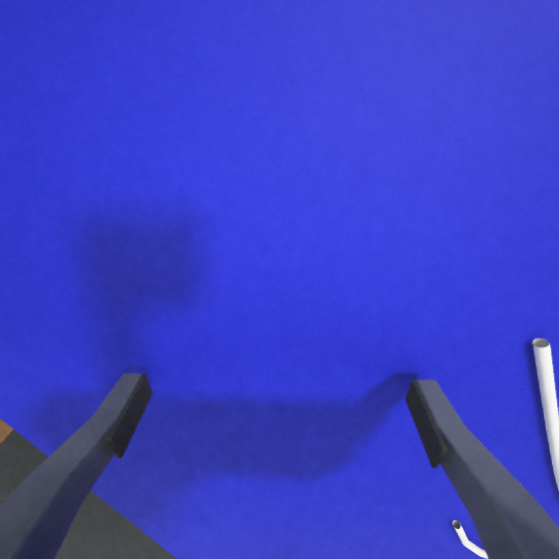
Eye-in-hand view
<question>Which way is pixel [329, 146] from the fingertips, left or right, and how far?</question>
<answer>15 mm to the right</answer>
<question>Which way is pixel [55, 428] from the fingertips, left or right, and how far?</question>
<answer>123 mm to the left</answer>
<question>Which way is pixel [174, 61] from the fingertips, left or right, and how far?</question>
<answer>25 mm to the left</answer>
